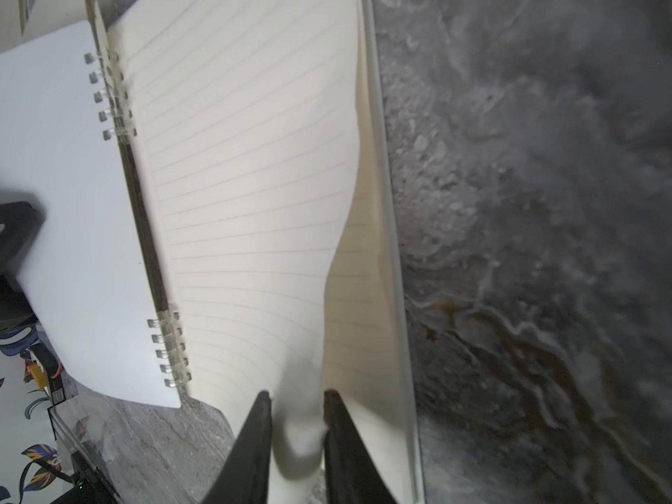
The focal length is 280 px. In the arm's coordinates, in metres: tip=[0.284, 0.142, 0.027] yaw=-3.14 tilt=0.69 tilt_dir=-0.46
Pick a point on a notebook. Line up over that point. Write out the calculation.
Notebook: pixel (187, 133)
Spot straight below the gripper: (331, 379)
Error right in the image ≈ -0.073 m
Error up in the image ≈ 0.091 m
Image right, in the arm's axes = (cos(yaw), sin(yaw)) = (cos(-3.14), sin(-3.14)) = (-1.000, -0.002)
Image up, in the arm's axes = (-sin(yaw), cos(yaw)) = (0.002, -1.000)
Move = error right × image right + error up × image up = -0.073 × (-1.000, -0.002) + 0.091 × (0.002, -1.000) = (0.073, -0.091) m
Goal = tip + move = (0.284, 0.142) + (0.073, -0.091) = (0.357, 0.051) m
Distance to move = √(0.073² + (-0.091)²) = 0.117 m
Lined up already (within 0.02 m)? 0.117 ≥ 0.02, so no
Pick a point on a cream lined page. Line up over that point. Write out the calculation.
Cream lined page: pixel (240, 72)
Spot straight below the gripper: (331, 379)
Error right in the image ≈ -0.035 m
Error up in the image ≈ 0.107 m
Image right, in the arm's axes = (cos(yaw), sin(yaw)) = (cos(-3.14), sin(-3.14)) = (-1.000, -0.002)
Image up, in the arm's axes = (-sin(yaw), cos(yaw)) = (0.002, -1.000)
Move = error right × image right + error up × image up = -0.035 × (-1.000, -0.002) + 0.107 × (0.002, -1.000) = (0.035, -0.107) m
Goal = tip + move = (0.284, 0.142) + (0.035, -0.107) = (0.319, 0.035) m
Distance to move = √(0.035² + (-0.107)²) = 0.113 m
Lined up already (within 0.02 m)? 0.113 ≥ 0.02, so no
